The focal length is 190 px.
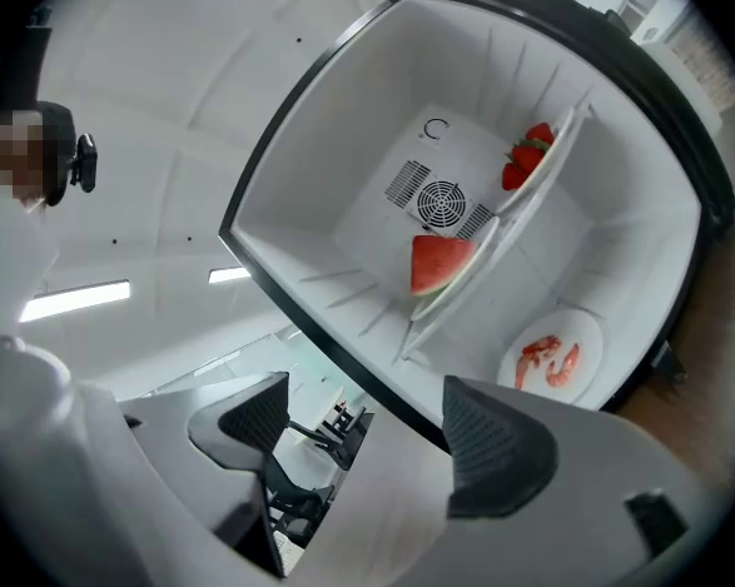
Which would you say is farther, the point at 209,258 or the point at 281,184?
the point at 209,258

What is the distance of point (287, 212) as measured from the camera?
23.6 cm

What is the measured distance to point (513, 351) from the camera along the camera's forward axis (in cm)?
26.5

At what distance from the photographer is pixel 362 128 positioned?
22.3 cm

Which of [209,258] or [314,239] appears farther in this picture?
[209,258]

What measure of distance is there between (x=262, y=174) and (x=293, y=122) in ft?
0.220

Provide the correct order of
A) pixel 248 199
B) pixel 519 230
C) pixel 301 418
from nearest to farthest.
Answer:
pixel 519 230 → pixel 248 199 → pixel 301 418

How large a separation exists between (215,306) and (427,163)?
13.411 feet

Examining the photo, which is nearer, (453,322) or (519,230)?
(519,230)

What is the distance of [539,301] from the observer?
0.882 feet

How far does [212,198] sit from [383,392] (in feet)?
10.606

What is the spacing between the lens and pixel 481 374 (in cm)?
28.0

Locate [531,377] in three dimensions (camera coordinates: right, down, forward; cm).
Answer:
(22.2, 11.6, 19.8)

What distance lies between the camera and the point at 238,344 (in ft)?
9.248

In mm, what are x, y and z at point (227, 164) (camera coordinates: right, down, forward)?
(-1893, -1716, 1870)

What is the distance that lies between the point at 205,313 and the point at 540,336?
13.531ft

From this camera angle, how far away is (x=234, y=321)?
314.0 cm

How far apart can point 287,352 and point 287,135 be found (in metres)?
3.785

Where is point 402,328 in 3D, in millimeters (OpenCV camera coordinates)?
(46, 46, 245)

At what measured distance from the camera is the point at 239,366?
256.4cm

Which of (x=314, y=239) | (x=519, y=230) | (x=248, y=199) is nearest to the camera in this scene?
(x=519, y=230)

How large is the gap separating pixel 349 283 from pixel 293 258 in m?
0.082

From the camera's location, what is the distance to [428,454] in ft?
1.043
